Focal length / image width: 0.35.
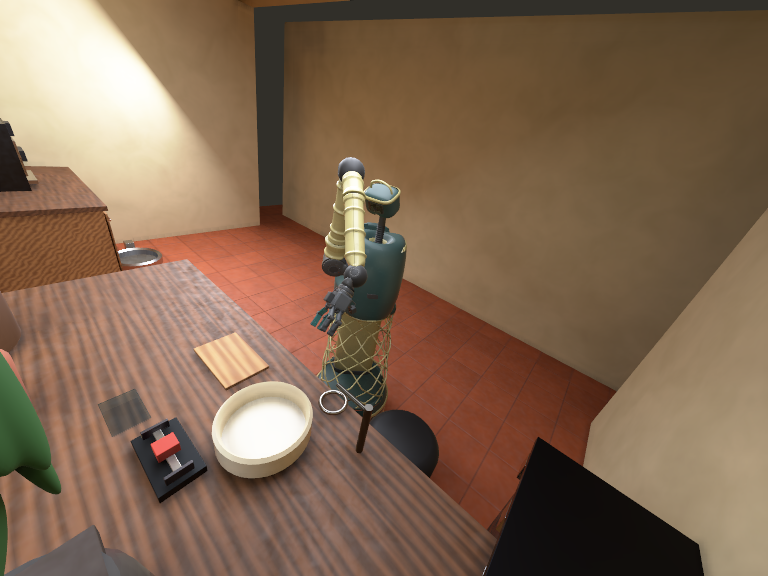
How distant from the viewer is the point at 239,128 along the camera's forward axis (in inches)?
164.80

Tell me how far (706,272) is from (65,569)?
3.631 m

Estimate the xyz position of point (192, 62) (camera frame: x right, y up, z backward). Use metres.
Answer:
(-2.293, 2.700, -3.489)

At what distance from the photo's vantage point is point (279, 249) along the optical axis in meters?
4.396

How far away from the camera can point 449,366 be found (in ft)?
9.273

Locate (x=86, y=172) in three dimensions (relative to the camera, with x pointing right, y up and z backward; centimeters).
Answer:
(-328.5, 127.5, -321.7)

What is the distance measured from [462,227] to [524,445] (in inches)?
91.29

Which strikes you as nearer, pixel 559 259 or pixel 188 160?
pixel 559 259

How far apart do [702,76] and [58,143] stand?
565.8 centimetres

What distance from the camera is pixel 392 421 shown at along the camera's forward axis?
64.39 inches

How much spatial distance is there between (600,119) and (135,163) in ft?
16.146

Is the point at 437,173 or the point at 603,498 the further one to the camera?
the point at 437,173

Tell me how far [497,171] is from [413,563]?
323.7cm

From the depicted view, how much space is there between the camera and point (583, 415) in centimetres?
258.7

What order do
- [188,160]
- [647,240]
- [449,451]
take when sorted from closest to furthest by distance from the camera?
[449,451], [647,240], [188,160]

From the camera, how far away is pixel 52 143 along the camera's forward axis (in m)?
2.947

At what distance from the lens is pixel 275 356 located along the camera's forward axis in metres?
1.297

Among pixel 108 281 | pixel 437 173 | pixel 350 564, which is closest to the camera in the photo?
pixel 350 564

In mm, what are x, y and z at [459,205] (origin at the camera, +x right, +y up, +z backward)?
(894, 977, -3450)

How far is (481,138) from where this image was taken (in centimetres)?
309.4

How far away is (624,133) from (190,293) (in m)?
3.394

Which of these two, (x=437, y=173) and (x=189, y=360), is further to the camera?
(x=437, y=173)

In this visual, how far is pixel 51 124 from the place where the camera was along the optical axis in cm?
289.1
